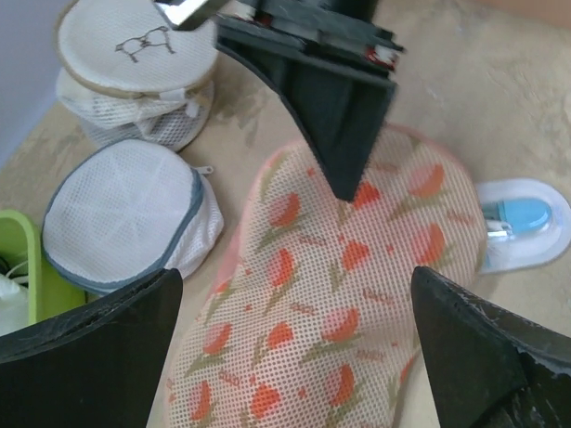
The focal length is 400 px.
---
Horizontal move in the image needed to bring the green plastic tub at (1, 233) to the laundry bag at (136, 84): right.
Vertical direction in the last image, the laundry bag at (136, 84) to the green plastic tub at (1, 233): down.
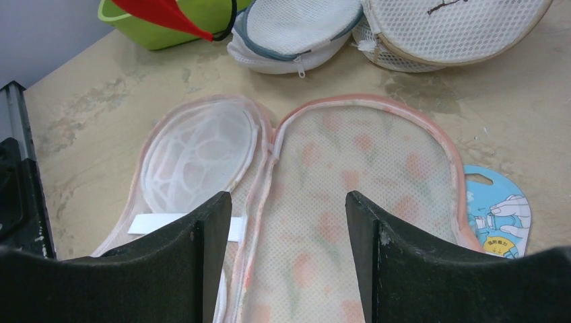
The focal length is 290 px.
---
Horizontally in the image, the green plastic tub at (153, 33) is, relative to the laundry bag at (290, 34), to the left.
